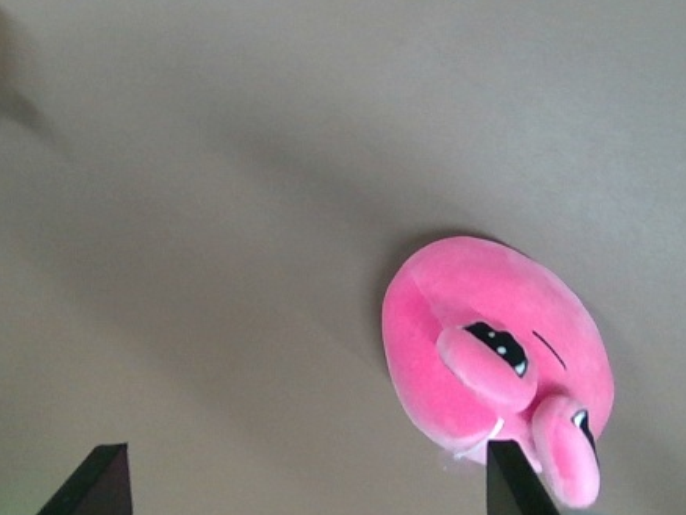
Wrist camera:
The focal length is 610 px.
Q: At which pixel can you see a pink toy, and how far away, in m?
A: [494, 340], 0.358 m
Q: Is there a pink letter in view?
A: No
